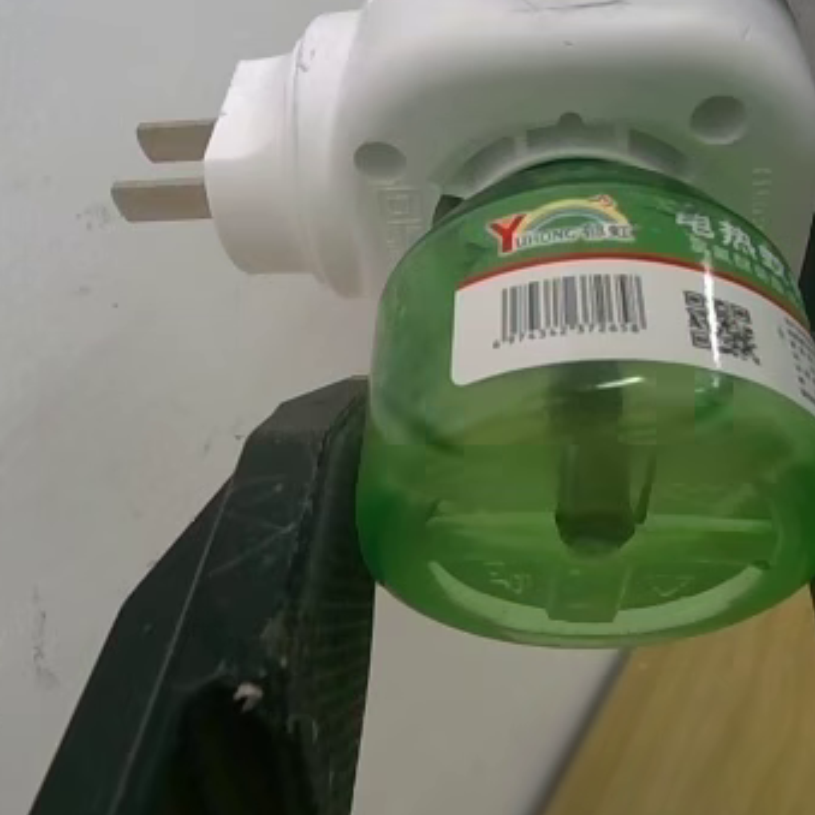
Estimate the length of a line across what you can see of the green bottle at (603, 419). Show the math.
True size ≈ 4.2 cm
Edges: (603, 162), (603, 645)
Apparent size = 645 - 162 = 483 px
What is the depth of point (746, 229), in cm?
8.2
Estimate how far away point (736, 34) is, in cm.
8.4
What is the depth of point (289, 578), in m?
0.064
